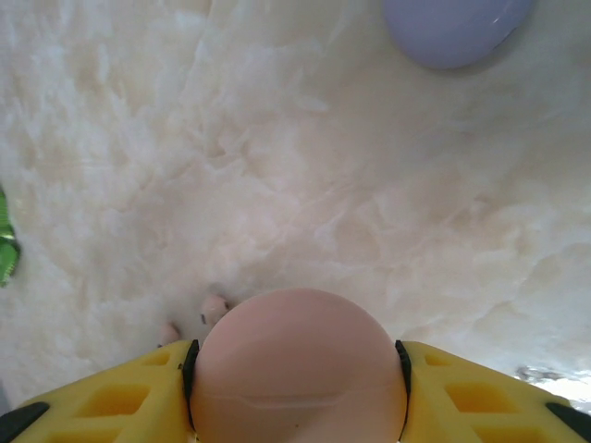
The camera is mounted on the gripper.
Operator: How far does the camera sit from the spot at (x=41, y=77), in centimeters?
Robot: around 30.6 cm
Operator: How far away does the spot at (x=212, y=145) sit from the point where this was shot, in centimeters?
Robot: around 21.5 cm
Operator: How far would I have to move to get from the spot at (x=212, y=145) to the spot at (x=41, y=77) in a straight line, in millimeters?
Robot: around 204 mm
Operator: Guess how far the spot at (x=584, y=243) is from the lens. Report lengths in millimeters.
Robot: around 127 mm
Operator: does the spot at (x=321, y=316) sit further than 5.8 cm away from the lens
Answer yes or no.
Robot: yes
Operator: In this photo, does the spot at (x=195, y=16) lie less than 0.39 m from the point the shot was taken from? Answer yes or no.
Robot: yes
